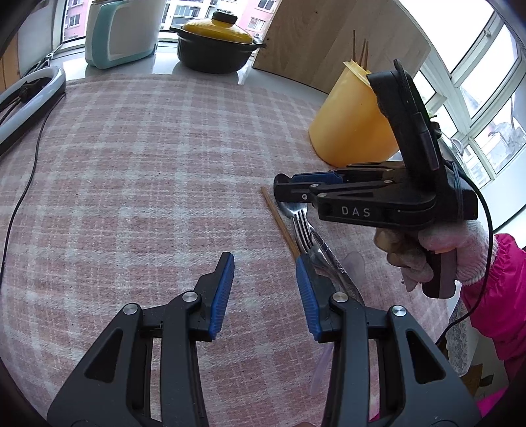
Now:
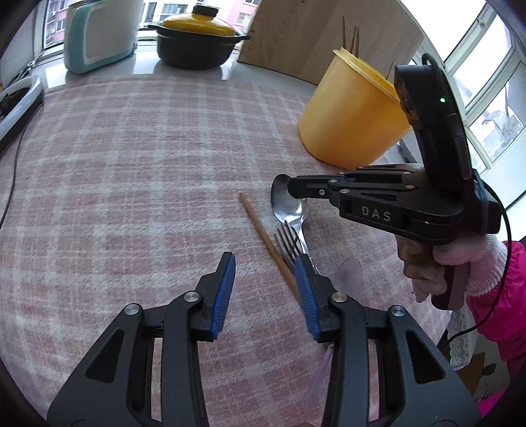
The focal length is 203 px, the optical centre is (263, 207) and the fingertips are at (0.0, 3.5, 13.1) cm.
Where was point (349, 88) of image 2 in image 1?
[357, 97]
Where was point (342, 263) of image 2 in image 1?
[346, 256]
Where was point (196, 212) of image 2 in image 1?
[217, 201]
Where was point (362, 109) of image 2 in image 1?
[368, 118]
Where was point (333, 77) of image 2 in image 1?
[343, 87]
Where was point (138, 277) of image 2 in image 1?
[161, 256]
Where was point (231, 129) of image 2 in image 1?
[248, 131]
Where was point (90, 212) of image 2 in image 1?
[116, 195]
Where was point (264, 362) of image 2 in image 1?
[274, 342]
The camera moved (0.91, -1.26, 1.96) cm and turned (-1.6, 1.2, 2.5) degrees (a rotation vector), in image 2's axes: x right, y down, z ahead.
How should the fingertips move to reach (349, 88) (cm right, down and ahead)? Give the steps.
Match in image 1: (357, 97)
Lens distortion: too large to triangulate
Depth ~ 17.7 cm
Right of the camera ~ 9.3 cm
Down from the camera ~ -12.9 cm
From the fingertips = (right, down, depth) - fingertips = (9.3, -12.9, 17.7) - (0.0, 3.5, 13.1) = (9.3, -16.4, 4.6) cm
Would the fingertips close on that exact spot? no
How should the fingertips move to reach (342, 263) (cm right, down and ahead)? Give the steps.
Match in image 1: (346, 256)
Lens distortion: small
Without the rotation = (346, 256) rotated by (1.6, -1.2, -2.5) degrees = (342, 246)
Shift in y = 246 - 263 = -17 px
Pixels from centre = 246 - 207 = 39 px
Depth = (focal length * move down - pixels from centre * move ahead) / shift = (203 * (-1.26) - 39 * 1.96) / (-17) = (-255.78 - 76.44) / (-17) = -332.22 / (-17) = 19.5 cm
Right of the camera ~ 8.2 cm
Down from the camera ~ 5.9 cm
From the fingertips = (right, down, depth) - fingertips = (8.2, 5.9, 19.5) - (0.0, 3.5, 13.1) = (8.2, 2.4, 6.4) cm
Would the fingertips close on that exact spot? no
